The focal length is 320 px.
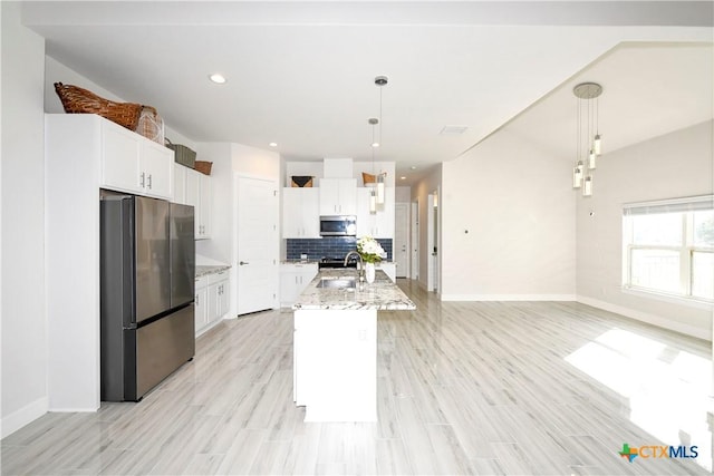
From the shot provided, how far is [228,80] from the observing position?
3.05 meters

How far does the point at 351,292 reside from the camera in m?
2.70

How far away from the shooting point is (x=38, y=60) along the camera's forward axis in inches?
93.3

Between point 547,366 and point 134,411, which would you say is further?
point 547,366

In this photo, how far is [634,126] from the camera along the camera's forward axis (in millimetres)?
4641

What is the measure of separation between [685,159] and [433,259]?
4.44 metres

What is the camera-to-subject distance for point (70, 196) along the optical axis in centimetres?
244

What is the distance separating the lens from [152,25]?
2.24 m

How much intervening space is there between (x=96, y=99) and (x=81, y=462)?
2.55 meters

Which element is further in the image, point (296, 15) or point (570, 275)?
point (570, 275)

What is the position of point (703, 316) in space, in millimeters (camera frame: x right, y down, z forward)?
(4480, 1010, 4117)

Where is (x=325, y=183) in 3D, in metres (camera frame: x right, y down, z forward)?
(-0.60, -1.03, 6.00)

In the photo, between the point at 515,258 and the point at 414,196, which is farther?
the point at 414,196

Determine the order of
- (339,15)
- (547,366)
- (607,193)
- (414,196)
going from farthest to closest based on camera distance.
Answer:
(414,196) > (607,193) > (547,366) > (339,15)

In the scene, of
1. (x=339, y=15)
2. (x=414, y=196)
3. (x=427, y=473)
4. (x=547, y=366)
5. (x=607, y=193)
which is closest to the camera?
(x=427, y=473)

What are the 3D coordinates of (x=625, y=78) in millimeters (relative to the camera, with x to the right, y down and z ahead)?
(3169, -1884, 3760)

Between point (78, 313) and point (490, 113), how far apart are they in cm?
451

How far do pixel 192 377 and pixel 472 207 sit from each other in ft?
18.7

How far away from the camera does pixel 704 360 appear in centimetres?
344

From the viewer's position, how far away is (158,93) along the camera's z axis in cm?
333

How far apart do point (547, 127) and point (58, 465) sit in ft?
23.3

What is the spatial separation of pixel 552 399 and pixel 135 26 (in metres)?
4.30

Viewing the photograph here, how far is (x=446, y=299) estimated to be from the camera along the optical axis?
6.58m
